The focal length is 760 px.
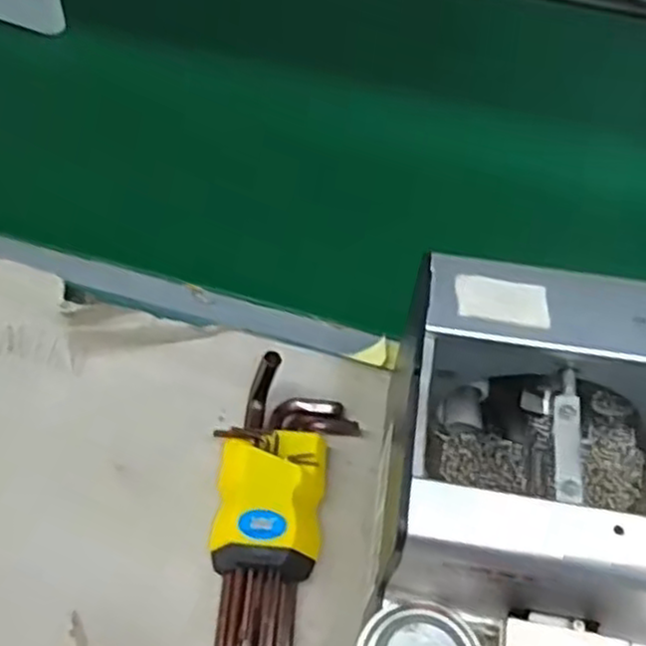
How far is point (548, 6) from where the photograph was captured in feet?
2.415

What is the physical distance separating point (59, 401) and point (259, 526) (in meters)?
0.153

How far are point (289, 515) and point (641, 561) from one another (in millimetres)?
173

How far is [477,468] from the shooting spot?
36.1cm

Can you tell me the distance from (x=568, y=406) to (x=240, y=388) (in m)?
0.202

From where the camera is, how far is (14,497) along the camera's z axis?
0.425m

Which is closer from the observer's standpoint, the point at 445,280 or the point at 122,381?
the point at 445,280

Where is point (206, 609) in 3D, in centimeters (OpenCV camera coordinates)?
(-5.8, 14.3, 37.8)

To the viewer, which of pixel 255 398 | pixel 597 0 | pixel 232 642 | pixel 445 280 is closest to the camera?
pixel 445 280

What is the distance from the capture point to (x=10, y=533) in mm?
407

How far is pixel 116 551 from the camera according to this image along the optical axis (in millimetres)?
395

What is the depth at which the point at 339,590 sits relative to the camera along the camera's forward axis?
38.5 cm

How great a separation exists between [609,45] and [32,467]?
65.0 cm

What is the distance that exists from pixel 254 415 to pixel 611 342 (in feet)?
0.674

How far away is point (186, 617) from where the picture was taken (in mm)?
377

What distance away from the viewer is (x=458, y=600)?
0.973 feet

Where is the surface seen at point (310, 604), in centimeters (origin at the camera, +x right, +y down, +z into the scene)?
(-0.7, 13.9, 37.7)

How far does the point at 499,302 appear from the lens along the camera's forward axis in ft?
0.986

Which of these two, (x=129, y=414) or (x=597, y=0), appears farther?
(x=597, y=0)

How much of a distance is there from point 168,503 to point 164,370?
7.7 cm

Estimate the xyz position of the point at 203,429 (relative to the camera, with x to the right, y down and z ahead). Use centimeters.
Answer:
(-6.8, 6.1, 43.0)

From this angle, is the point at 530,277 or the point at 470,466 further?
the point at 470,466

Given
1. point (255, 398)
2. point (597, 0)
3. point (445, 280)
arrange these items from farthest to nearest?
point (597, 0)
point (255, 398)
point (445, 280)
